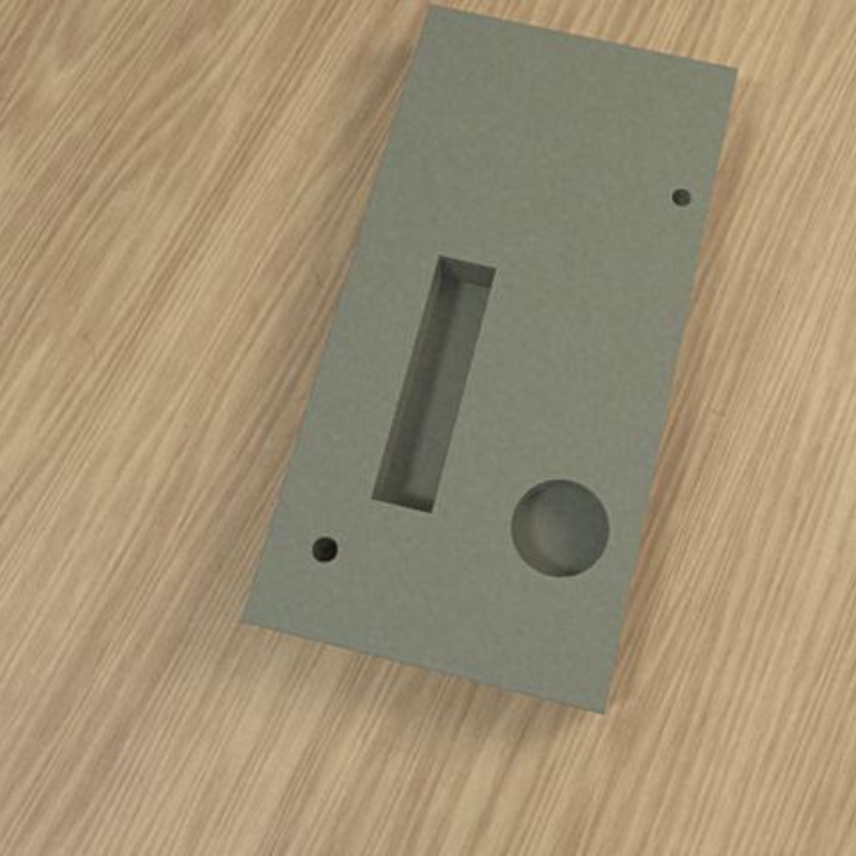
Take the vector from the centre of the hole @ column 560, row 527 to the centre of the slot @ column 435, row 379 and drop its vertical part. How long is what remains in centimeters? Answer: 5.6
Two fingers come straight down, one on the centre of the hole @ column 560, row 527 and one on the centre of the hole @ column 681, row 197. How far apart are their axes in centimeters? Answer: 10.9
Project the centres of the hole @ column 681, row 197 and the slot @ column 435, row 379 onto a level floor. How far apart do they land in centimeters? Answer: 9.5
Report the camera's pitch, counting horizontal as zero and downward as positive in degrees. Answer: 75
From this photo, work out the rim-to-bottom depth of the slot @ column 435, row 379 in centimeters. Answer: 1.7
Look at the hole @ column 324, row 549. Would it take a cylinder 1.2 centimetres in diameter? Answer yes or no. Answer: No.
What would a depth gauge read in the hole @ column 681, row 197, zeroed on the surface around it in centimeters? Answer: 0.5
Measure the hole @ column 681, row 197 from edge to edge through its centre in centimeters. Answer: 0.6
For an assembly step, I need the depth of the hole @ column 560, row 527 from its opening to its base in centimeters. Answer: 1.2
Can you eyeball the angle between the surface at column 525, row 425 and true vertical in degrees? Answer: 90
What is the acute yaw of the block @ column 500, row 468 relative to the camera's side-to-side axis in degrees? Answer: 75
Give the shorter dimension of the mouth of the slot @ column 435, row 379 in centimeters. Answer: 1.8
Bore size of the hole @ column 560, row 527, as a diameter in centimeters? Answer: 2.8
